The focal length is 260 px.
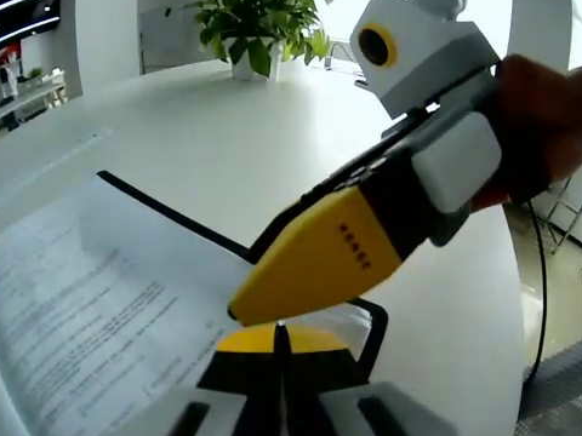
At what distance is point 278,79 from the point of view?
2.123 ft

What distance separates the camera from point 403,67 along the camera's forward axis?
0.103 meters

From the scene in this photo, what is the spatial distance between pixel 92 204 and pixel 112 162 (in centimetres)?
9.3

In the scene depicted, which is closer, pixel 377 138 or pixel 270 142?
pixel 270 142

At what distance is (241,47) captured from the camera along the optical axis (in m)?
0.504

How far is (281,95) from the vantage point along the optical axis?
503mm

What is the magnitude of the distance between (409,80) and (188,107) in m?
0.424

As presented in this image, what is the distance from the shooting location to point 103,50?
5.132ft

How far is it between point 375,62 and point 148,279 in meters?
0.183

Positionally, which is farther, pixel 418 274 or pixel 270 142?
pixel 270 142

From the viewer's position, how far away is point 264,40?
495 mm

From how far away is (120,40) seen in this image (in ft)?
5.470

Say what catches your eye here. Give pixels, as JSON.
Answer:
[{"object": "potted plant", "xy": [263, 13]}]

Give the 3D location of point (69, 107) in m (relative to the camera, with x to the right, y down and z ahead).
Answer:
(-0.672, -0.331, 0.502)

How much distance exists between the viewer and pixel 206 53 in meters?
2.259

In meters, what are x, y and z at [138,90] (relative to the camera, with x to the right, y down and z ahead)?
(-0.433, -0.364, 0.570)

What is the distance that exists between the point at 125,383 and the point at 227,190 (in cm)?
17.7

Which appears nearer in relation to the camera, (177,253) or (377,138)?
(177,253)
